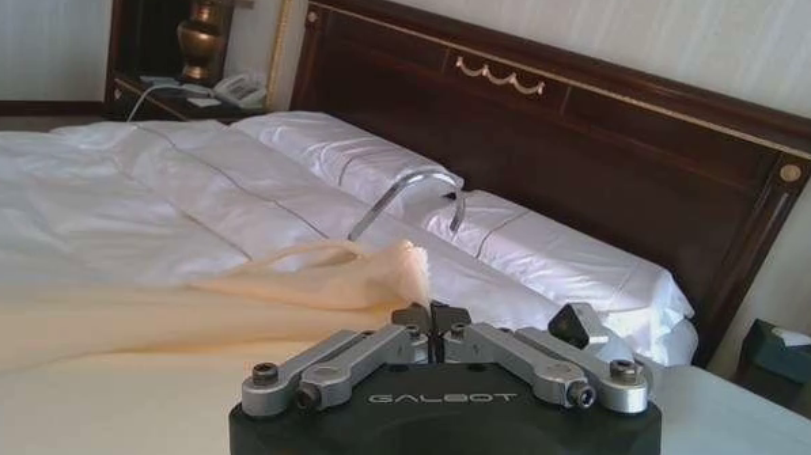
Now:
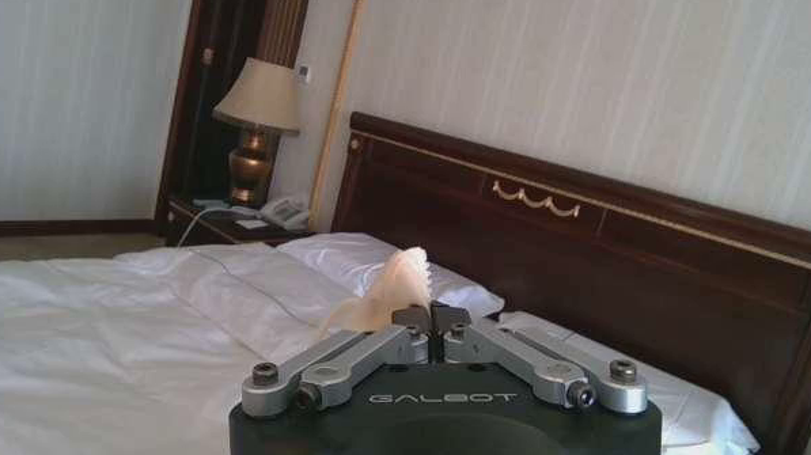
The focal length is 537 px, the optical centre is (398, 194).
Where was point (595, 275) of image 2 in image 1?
[555, 153]
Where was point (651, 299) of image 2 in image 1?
[608, 177]
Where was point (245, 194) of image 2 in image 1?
[197, 72]
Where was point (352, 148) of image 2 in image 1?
[310, 21]
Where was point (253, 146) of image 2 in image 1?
[203, 18]
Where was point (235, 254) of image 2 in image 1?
[183, 130]
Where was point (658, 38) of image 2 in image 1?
out of view
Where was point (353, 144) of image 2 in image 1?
[311, 17]
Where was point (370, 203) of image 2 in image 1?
[329, 81]
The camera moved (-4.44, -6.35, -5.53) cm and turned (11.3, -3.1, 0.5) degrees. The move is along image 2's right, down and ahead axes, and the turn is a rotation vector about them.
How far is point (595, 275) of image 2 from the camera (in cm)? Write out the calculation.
Match in image 1: (555, 153)
Lens distortion: small
With the camera's turn undone = (555, 153) rotated by (-11.3, 3.1, -0.5) degrees = (588, 258)
Shift in y = 258 - 275 = -17 px
Pixels from centre = 258 - 194 = 64 px
Depth = (focal length * move down - pixels from centre * move ahead) / shift = (537 * (-6.35) - 64 * (-5.53)) / (-17) = (-3409.95 - (-353.92)) / (-17) = -3056.03 / (-17) = 179.8 cm
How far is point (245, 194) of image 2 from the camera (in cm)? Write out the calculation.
Match in image 1: (197, 72)
Lens distortion: small
With the camera's turn undone = (197, 72) rotated by (-11.3, 3.1, -0.5) degrees = (233, 183)
Shift in x = 233 - 245 = -12 px
Pixels from centre = 233 - 398 = -165 px
Depth = (focal length * move right - pixels from centre * move ahead) / shift = (537 * (-4.44) - (-165) * (-5.53)) / (-12) = (-2384.28 - 912.45) / (-12) = -3296.73 / (-12) = 274.7 cm
